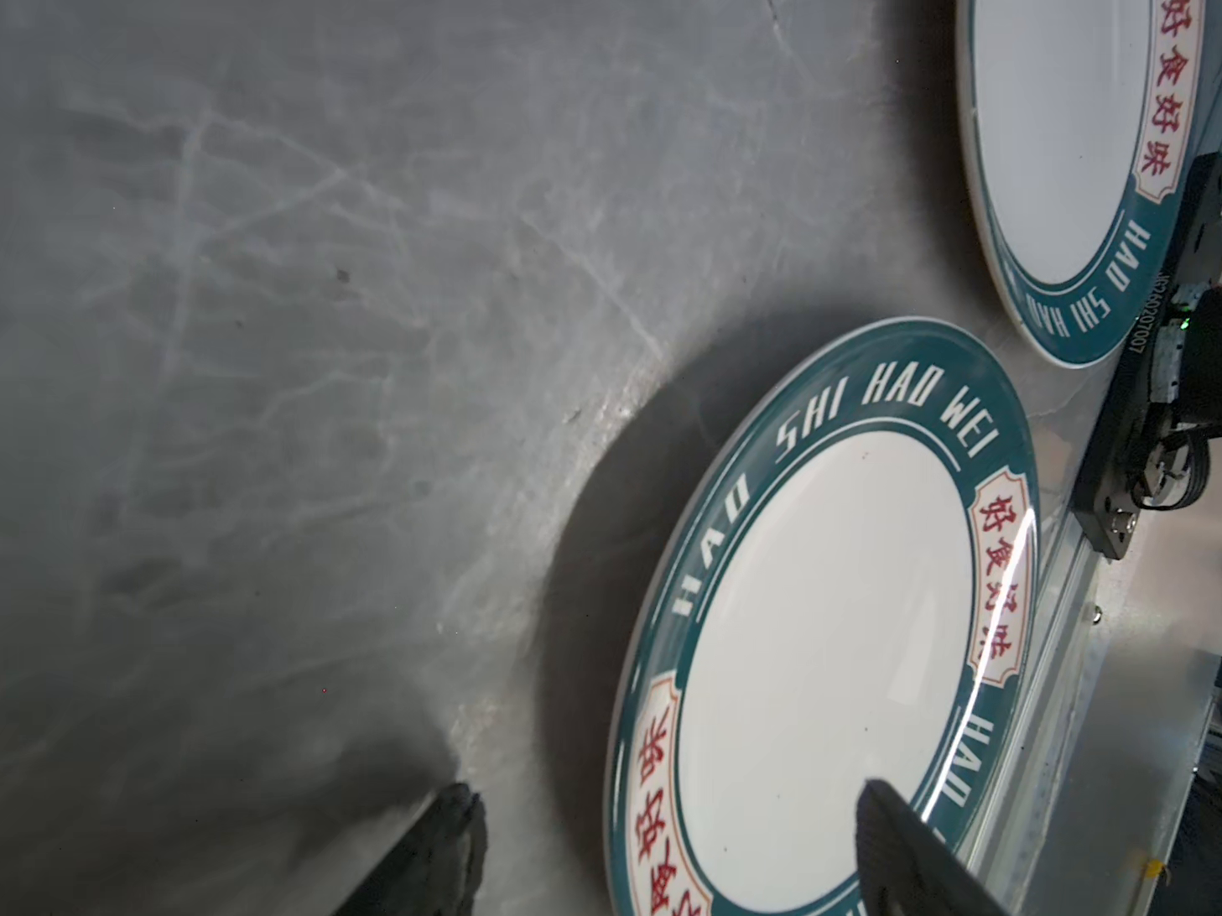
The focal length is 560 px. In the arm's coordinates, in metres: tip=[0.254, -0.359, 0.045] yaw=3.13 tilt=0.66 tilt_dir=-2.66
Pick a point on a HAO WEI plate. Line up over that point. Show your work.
HAO WEI plate: at (827, 655)
Going straight down, the gripper lands at: (619, 771)
Offset right in the picture ~ 0.077 m
Offset up in the picture ~ -0.004 m
Picture right, in the arm's axes = (cos(yaw), sin(yaw)) = (cos(3.13), sin(3.13)) = (-1.000, 0.012)
Picture up, in the arm's axes = (-sin(yaw), cos(yaw)) = (-0.012, -1.000)
Move = offset right * picture right + offset up * picture up = 0.077 * (-1.000, 0.012) + (-0.004) * (-0.012, -1.000) = (-0.077, 0.005) m
New position = tip + move = (0.254, -0.359) + (-0.077, 0.005) = (0.177, -0.354) m
Distance to move = sqrt((-0.077)**2 + 0.005**2) = 0.077 m
Already lined up (within 0.02 m)? 0.077 >= 0.02, so no
